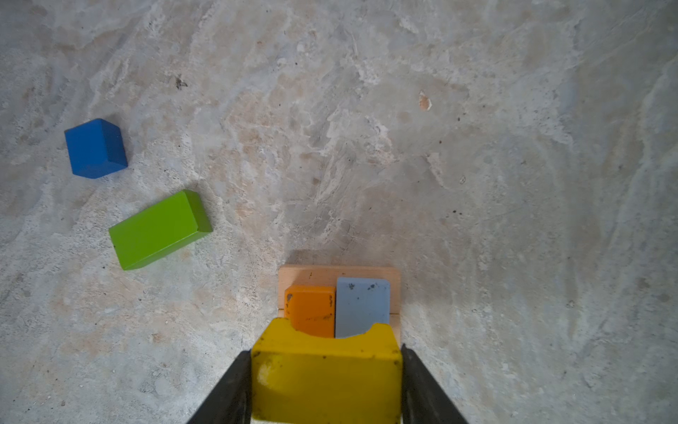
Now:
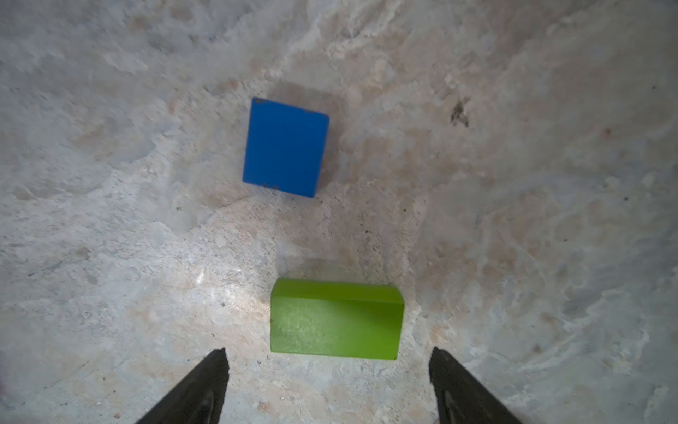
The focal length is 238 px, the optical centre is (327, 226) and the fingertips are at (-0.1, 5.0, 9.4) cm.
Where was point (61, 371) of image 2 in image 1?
[21, 379]
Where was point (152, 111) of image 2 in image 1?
[37, 174]
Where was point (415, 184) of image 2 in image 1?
[177, 129]
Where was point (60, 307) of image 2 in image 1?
[13, 325]
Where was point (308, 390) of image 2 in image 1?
[180, 305]
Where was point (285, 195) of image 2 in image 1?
[112, 176]
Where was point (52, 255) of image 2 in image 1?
[3, 289]
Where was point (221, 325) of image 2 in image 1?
[107, 283]
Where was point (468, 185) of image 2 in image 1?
[205, 112]
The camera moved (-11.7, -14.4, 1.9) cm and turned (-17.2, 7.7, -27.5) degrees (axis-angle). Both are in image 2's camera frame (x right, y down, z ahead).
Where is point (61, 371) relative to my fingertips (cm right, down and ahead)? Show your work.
Match in image 1: (21, 379)
Lens distortion: small
Without the rotation = (21, 379) rotated by (17.2, -7.7, 27.5) degrees = (-88, 134)
Parallax in y = 134 - 371 = -237 px
Pixels from centre = 134 - 226 = -92 px
Depth = (focal length · move down - pixels from centre · move ahead) / parallax = (238 · (-14.4) - (-92) · 1.9) / (-237) = (-3427.2 - (-174.8)) / (-237) = -3252.4 / (-237) = 13.7 cm
Right of the camera ≈ -15.4 cm
Down from the camera ≈ 7.7 cm
From the fingertips = (right, down, depth) - fingertips = (-15.4, 7.7, 13.7) - (-0.1, 5.0, 9.4) = (-15.3, 2.7, 4.3) cm
Between the fingers? no
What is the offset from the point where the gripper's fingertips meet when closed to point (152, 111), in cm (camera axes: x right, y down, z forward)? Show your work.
Match in image 1: (37, 174)
Lens distortion: small
Without the rotation = (37, 174) rotated by (17.2, -7.7, 27.5) degrees = (-47, -149)
Parallax in y = -149 - 111 = -260 px
Pixels from centre = -149 - 226 = -375 px
Depth = (focal length · move down - pixels from centre · move ahead) / parallax = (238 · (-14.4) - (-375) · 1.9) / (-260) = (-3427.2 - (-712.5)) / (-260) = -2714.7 / (-260) = 10.4 cm
Right of the camera ≈ -7.6 cm
Down from the camera ≈ -4.8 cm
From the fingertips = (right, down, depth) - fingertips = (-7.6, -4.8, 10.4) - (-0.1, 5.0, 9.4) = (-7.5, -9.8, 1.0) cm
Between the fingers? no
